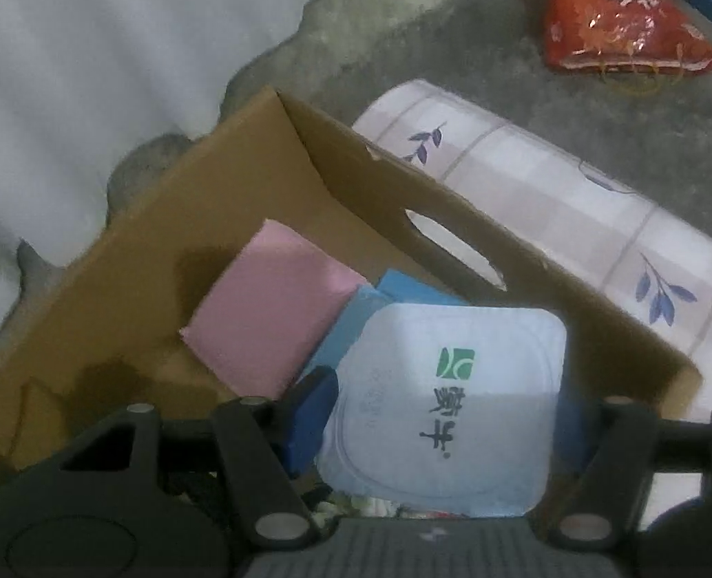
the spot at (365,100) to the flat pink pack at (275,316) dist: 31.4 inches
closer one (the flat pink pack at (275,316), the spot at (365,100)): the flat pink pack at (275,316)
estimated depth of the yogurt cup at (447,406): 4.8 inches
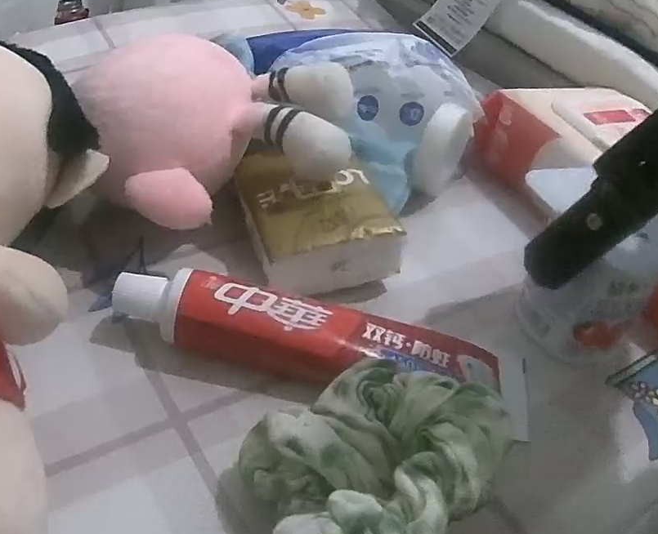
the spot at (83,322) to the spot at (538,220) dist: 9.4 inches
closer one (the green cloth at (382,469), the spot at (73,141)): the green cloth at (382,469)
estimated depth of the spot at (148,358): 8.6 inches
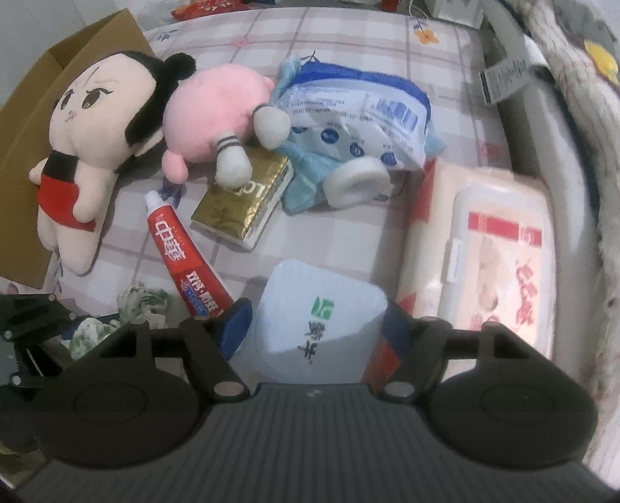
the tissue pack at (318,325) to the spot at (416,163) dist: 5.9 inches
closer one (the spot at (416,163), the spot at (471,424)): the spot at (471,424)
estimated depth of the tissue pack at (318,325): 4.8 inches
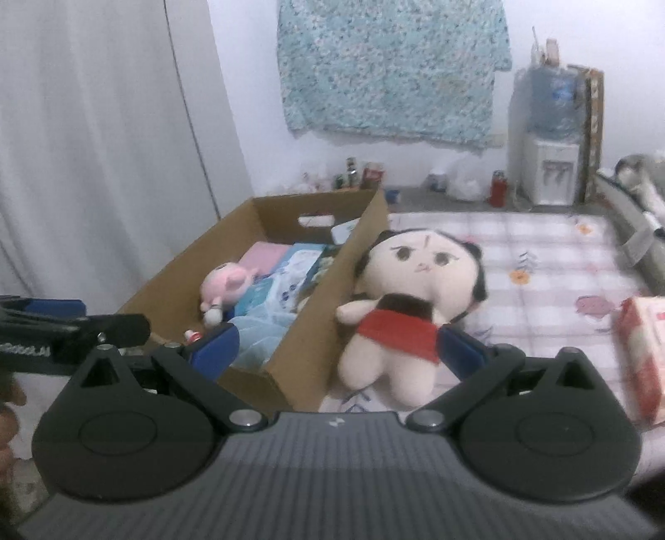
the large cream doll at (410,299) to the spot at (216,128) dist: 58.2 inches
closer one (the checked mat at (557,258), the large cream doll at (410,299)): the large cream doll
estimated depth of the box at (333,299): 13.4 inches
